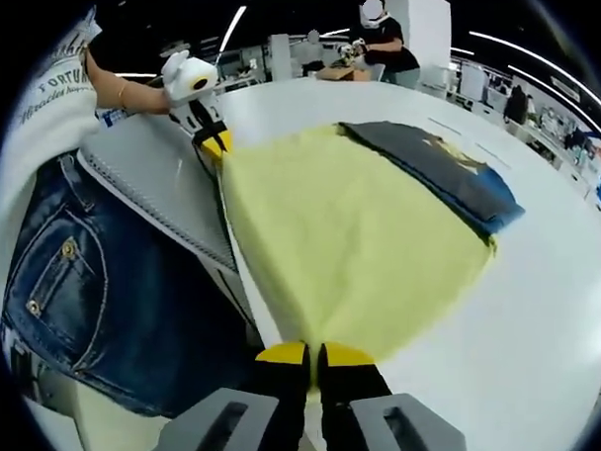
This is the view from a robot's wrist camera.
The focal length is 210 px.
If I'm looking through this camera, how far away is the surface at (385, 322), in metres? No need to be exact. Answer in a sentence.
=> The distance between the lens and the surface at (385, 322) is 0.12 metres.
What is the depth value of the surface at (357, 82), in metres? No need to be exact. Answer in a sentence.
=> The surface at (357, 82) has a depth from the camera of 1.06 metres.
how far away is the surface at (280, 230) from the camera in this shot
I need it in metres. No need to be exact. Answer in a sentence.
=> Judging by eye, the surface at (280, 230) is 0.18 metres from the camera.
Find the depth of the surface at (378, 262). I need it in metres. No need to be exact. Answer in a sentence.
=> The range from the camera to the surface at (378, 262) is 0.15 metres.
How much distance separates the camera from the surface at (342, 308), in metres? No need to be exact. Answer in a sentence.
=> The distance between the camera and the surface at (342, 308) comes out to 0.13 metres.
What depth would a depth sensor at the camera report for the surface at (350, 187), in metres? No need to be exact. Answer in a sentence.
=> From the viewpoint of this photo, the surface at (350, 187) is 0.22 metres away.
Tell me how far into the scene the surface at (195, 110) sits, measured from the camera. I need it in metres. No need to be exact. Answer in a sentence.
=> From the viewpoint of this photo, the surface at (195, 110) is 0.27 metres away.
